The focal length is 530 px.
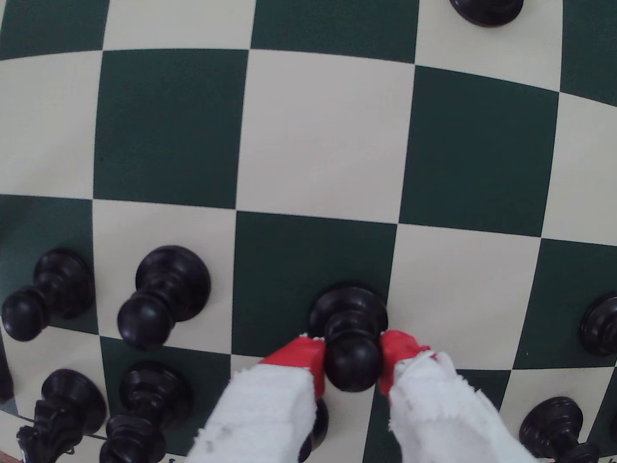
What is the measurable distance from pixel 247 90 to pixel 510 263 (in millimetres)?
74

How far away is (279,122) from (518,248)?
6.4 centimetres

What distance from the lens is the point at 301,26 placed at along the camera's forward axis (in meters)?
0.11

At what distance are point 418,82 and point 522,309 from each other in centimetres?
6.2

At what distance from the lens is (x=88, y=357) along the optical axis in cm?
13.0

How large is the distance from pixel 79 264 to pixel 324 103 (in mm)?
70

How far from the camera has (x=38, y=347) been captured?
0.13 m

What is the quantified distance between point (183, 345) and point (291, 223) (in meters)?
0.04

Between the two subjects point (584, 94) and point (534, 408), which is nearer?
point (584, 94)

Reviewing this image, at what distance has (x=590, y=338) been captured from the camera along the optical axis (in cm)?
12.1

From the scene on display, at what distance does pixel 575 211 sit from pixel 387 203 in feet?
0.16

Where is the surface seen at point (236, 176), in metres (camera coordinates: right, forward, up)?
(-0.016, 0.116, 0.012)

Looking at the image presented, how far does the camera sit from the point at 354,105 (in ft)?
0.37

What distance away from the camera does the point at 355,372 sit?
0.10 m

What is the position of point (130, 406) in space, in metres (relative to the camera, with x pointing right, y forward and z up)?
(-0.046, 0.122, -0.045)

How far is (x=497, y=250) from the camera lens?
0.393ft

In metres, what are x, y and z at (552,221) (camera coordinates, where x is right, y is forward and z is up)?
(0.060, 0.118, 0.003)

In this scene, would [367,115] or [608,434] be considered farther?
[608,434]

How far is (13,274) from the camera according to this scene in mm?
124

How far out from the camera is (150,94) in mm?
112
